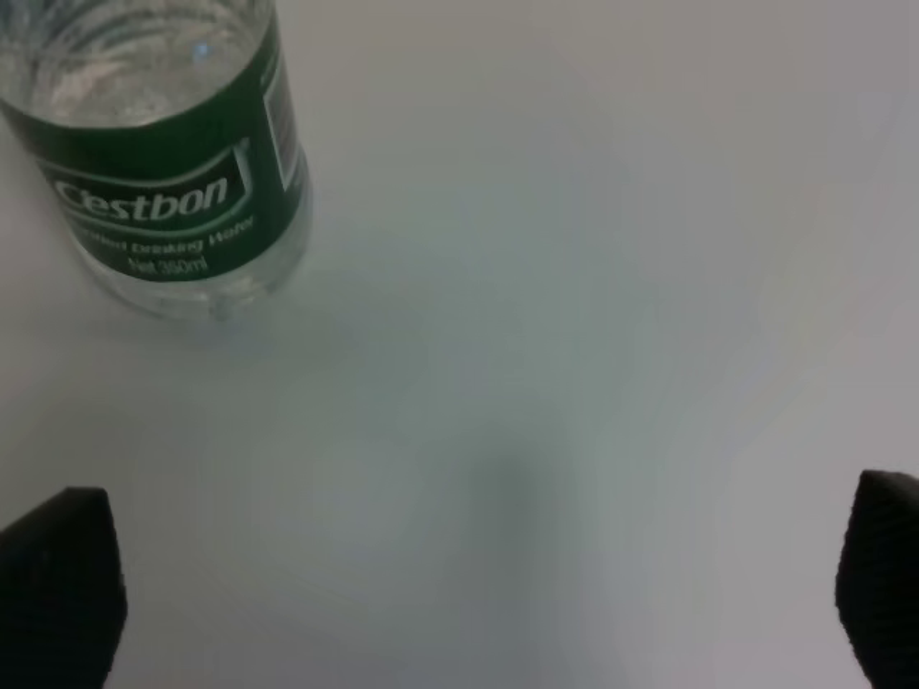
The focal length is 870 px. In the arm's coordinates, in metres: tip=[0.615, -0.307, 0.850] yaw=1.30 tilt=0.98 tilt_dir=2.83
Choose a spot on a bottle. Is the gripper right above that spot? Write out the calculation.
Bottle: at (165, 160)
Going straight down, the gripper lands at: (443, 680)
Gap right in the picture ≈ -0.054 m
Gap up in the picture ≈ 0.072 m
Picture right, in the arm's axes = (cos(yaw), sin(yaw)) = (cos(1.30), sin(1.30)) = (0.267, 0.964)
Picture up, in the arm's axes = (-sin(yaw), cos(yaw)) = (-0.964, 0.267)
Move = gap right * picture right + gap up * picture up = -0.054 * (0.267, 0.964) + 0.072 * (-0.964, 0.267) = (-0.084, -0.033) m
Target = tip + move = (0.615, -0.307) + (-0.084, -0.033) = (0.531, -0.340) m
Length of the move = sqrt((-0.084)^2 + (-0.033)^2) = 0.090 m
Lined up (within 0.02 m)? 0.090 >= 0.02, so no
